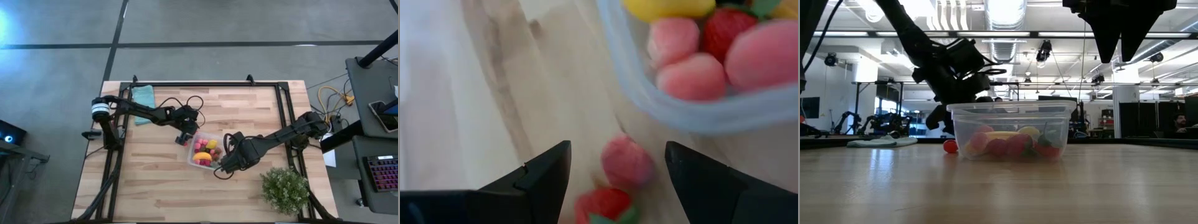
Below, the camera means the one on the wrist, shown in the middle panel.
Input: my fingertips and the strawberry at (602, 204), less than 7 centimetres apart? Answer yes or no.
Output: yes
